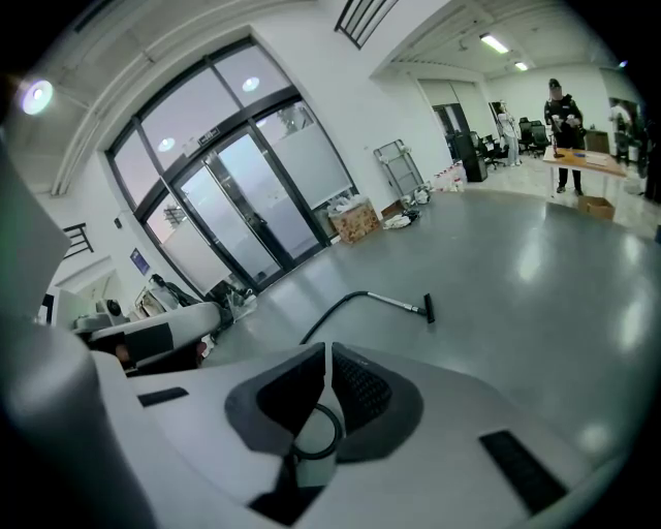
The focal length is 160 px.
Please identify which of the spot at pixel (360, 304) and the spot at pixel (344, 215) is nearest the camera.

It's the spot at pixel (360, 304).

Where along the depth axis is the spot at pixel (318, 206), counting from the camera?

The camera is 257 cm from the spot at pixel (318, 206).

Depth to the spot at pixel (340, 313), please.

I'd say 135 cm.

